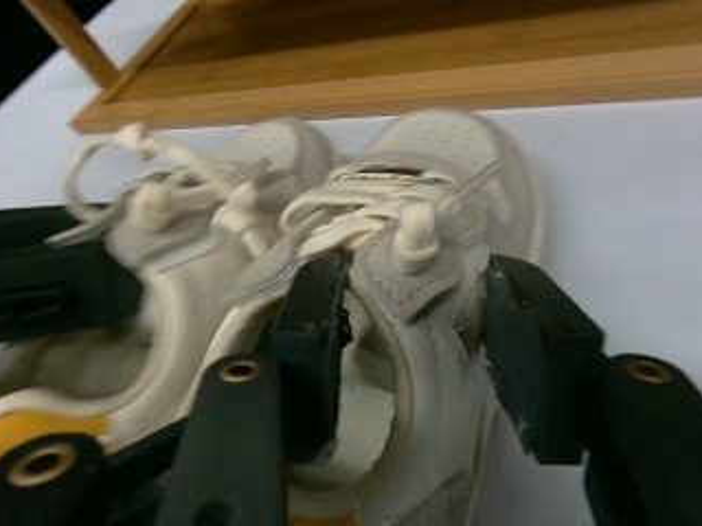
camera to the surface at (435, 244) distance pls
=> about 3.4 in
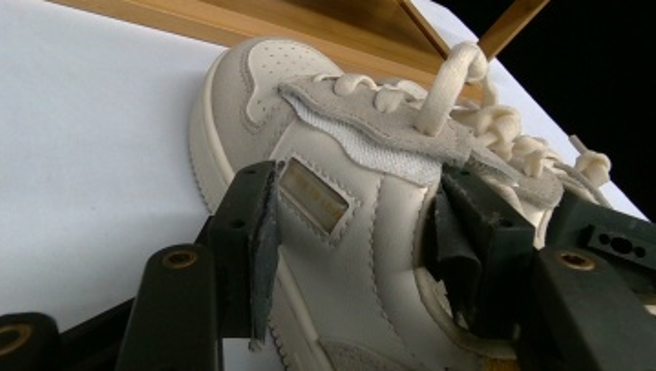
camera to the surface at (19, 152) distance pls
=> about 4.4 in
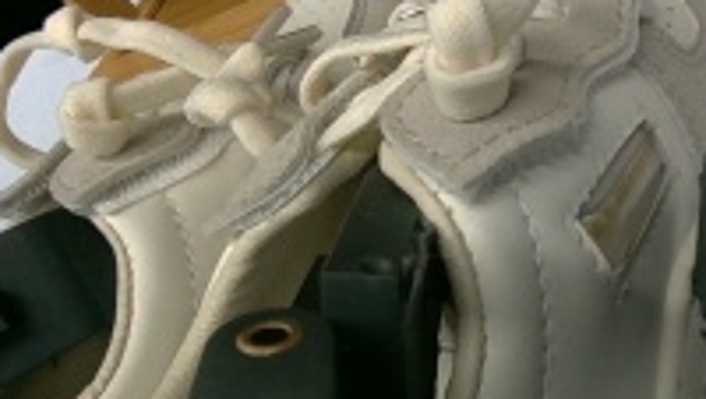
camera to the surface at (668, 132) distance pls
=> about 3.7 in
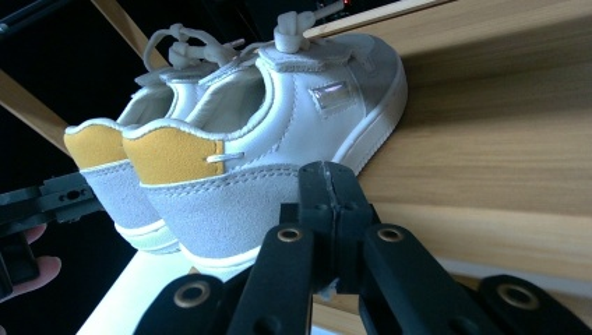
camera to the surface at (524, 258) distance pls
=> about 3.6 in
